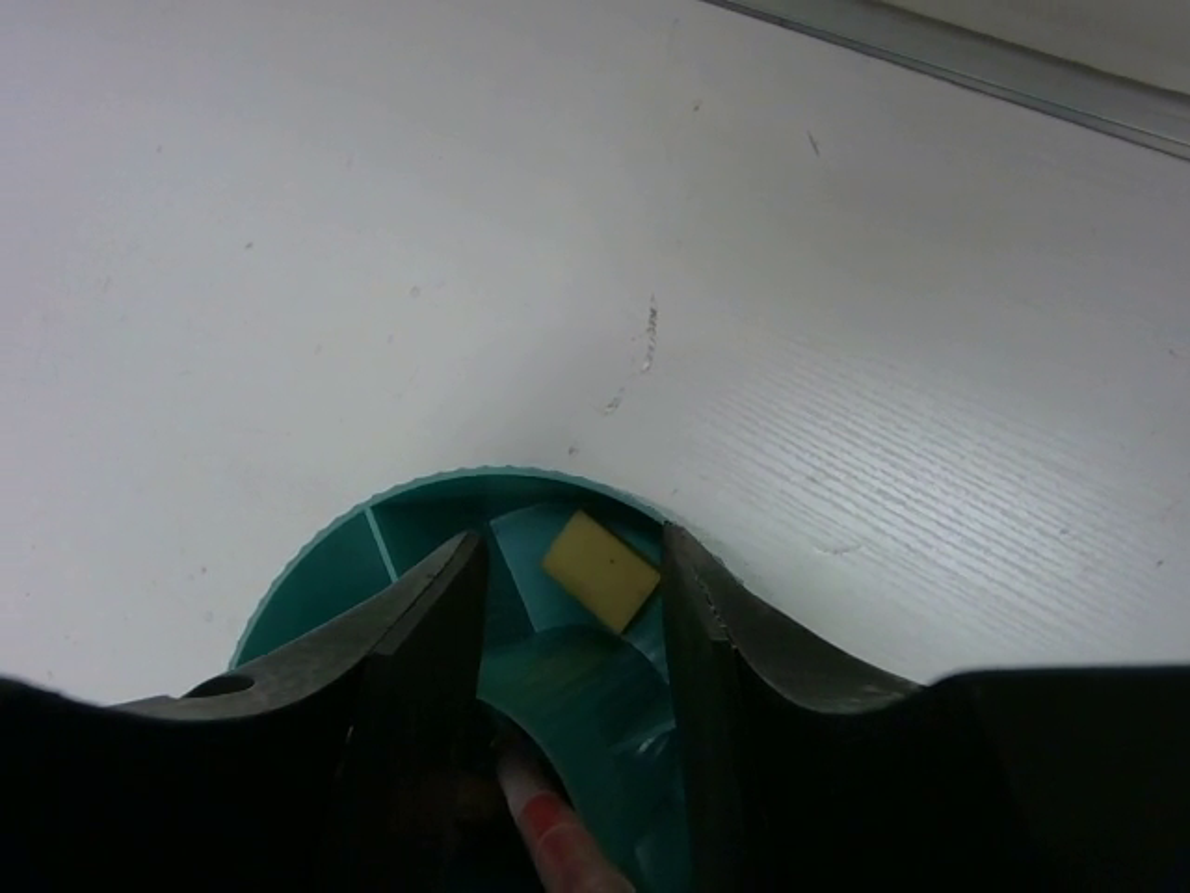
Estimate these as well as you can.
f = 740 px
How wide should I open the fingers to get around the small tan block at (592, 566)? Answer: Roughly 0.022 meters
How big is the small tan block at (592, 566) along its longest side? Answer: Roughly 0.032 meters
